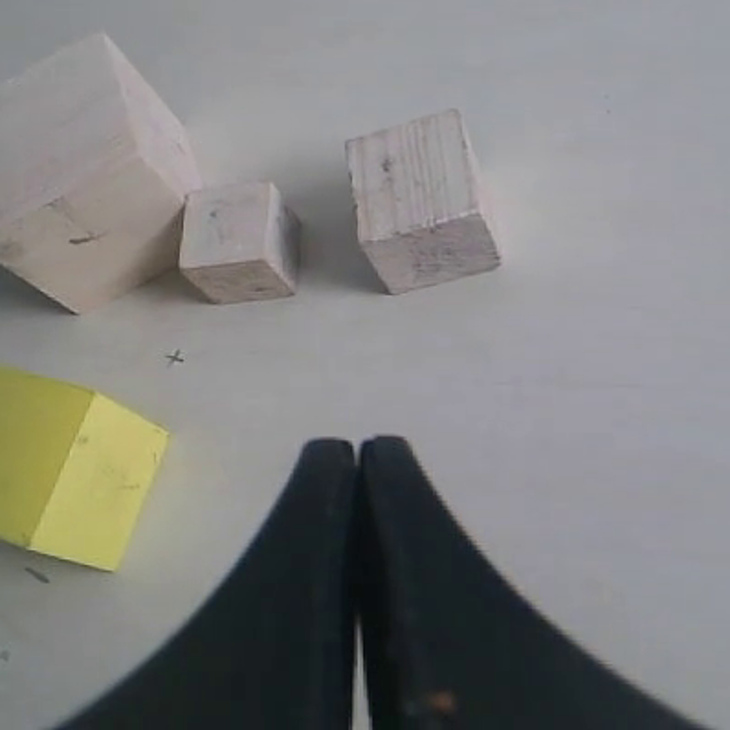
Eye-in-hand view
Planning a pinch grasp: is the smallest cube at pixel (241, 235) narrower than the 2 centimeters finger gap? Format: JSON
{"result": false}
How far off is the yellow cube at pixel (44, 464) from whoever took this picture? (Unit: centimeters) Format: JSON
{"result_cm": 33.6}
